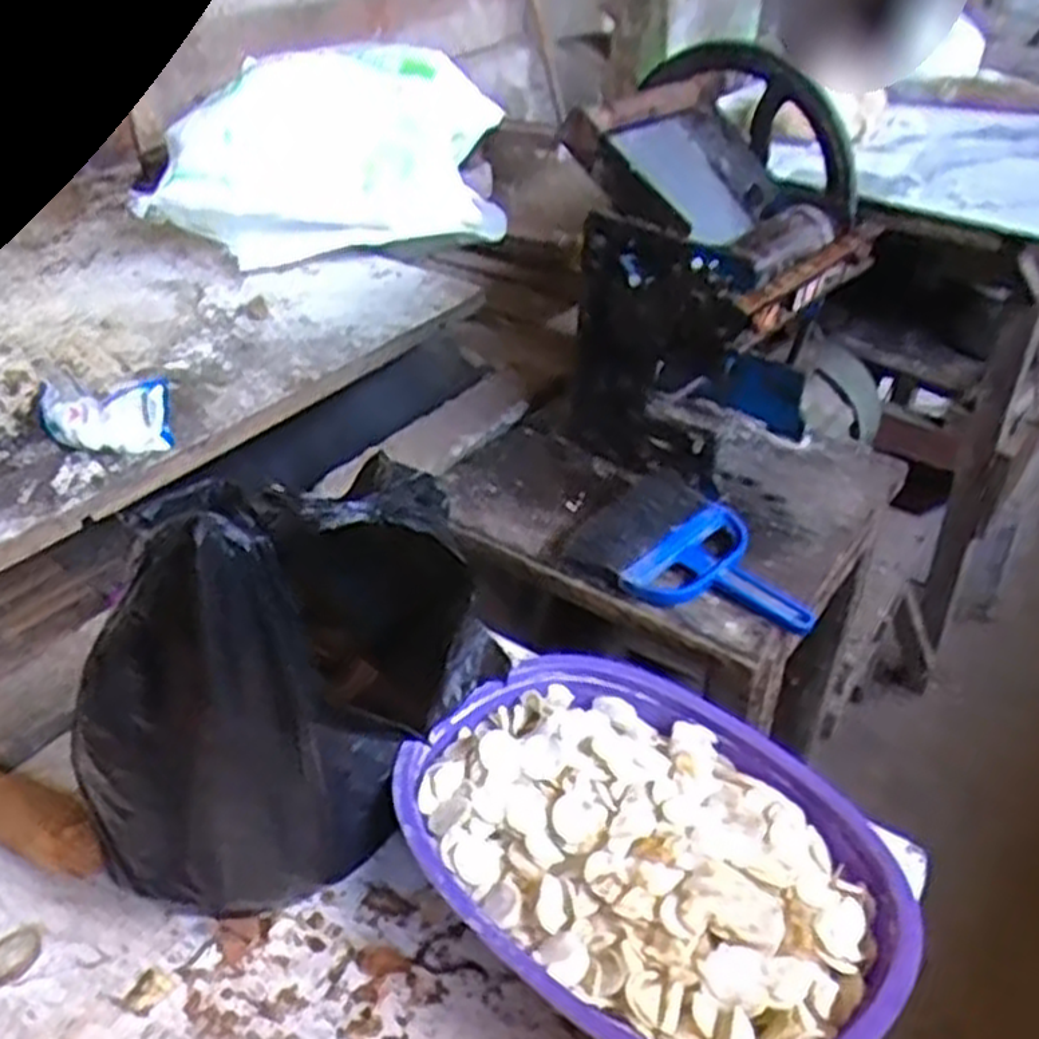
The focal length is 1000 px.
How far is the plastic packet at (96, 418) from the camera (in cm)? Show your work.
Edges: (40, 419), (170, 413)
True size ≈ 12.6 cm
Apparent size = √((170 - 40)² + (419 - 413)²) = 130 px
Depth = focal length · true size / apparent size = 1000 · 12.6 / 130 = 96.9 cm
